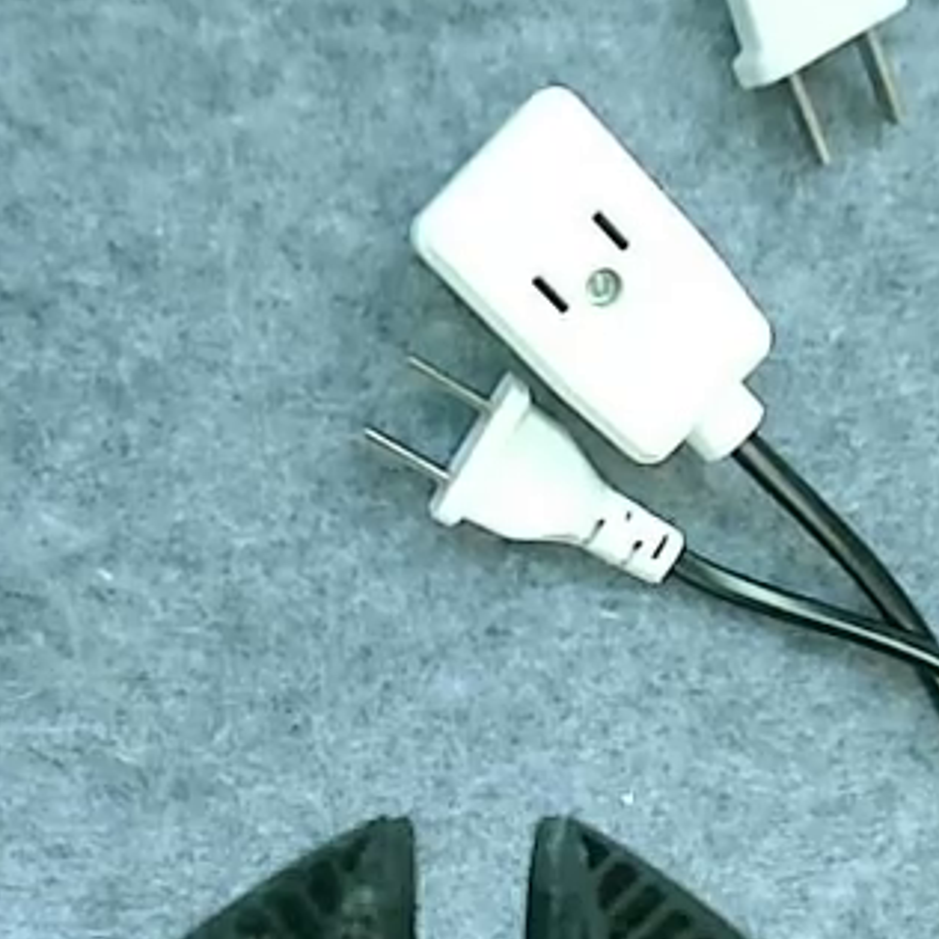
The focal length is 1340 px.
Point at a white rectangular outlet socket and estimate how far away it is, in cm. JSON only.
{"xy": [554, 233], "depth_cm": 18.6}
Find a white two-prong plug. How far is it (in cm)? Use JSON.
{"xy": [521, 482], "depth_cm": 20.3}
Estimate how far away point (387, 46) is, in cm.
19.7
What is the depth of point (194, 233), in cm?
20.1
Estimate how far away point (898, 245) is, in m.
0.21
